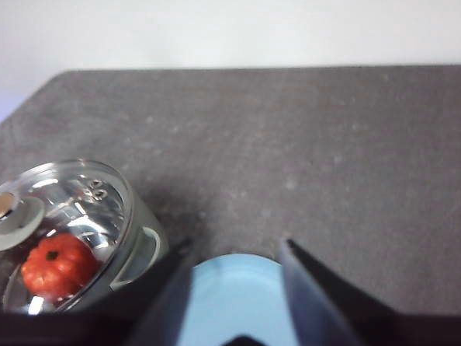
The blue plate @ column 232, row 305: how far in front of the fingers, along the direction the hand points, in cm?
23.1 centimetres in the pointing direction.

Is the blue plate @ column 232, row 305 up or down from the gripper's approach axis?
Go down.

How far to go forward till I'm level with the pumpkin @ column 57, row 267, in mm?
About 223 millimetres.

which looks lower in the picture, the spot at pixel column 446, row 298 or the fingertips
In the picture, the spot at pixel column 446, row 298 appears lower than the fingertips.

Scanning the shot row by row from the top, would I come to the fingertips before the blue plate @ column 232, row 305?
Yes.

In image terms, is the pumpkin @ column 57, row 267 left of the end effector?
Yes

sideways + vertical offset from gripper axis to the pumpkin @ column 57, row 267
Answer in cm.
The gripper should go 20.5 centimetres left and 16.7 centimetres down.

